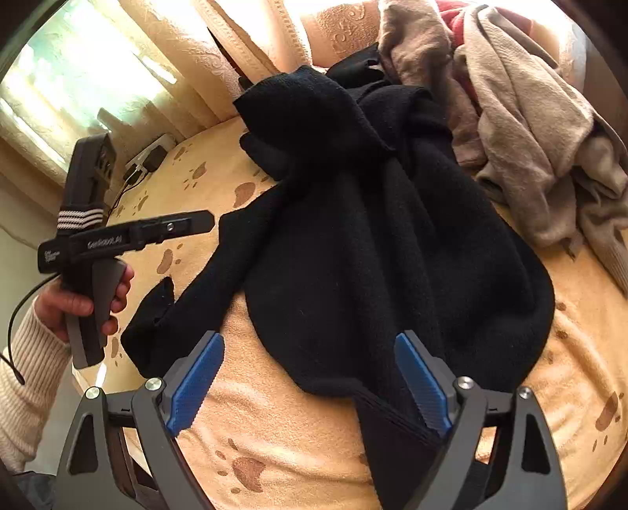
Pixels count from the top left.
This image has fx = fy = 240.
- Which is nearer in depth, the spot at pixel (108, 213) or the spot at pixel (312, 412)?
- The spot at pixel (312, 412)
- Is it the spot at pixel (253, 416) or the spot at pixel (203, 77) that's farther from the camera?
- The spot at pixel (203, 77)
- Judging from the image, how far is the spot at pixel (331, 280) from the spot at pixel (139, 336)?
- About 22.5 centimetres
